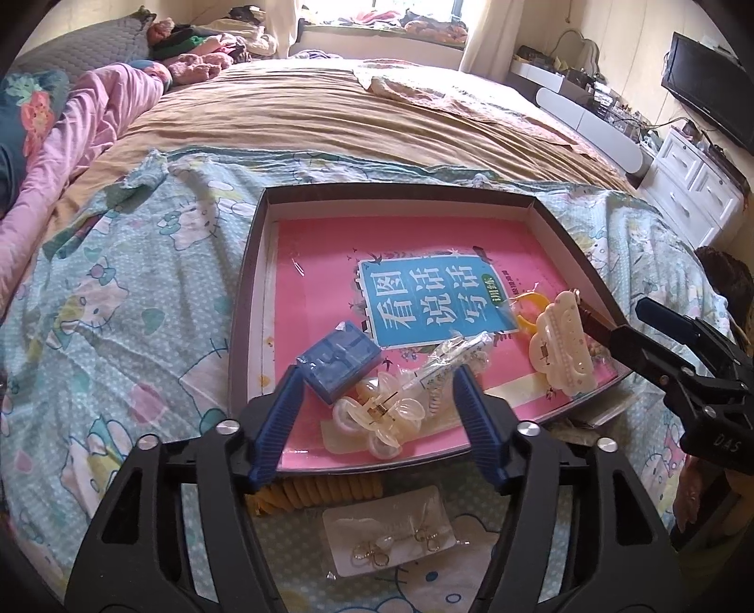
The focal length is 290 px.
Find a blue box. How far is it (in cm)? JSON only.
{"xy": [339, 360], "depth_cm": 15.7}
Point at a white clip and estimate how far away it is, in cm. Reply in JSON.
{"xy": [559, 352], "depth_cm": 16.9}
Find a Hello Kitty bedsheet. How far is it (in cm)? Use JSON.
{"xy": [129, 333], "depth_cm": 17.2}
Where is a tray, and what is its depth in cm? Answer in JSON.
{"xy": [310, 235], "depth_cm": 25.3}
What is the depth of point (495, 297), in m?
0.232
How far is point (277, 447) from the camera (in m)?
0.080
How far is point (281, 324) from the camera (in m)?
0.195
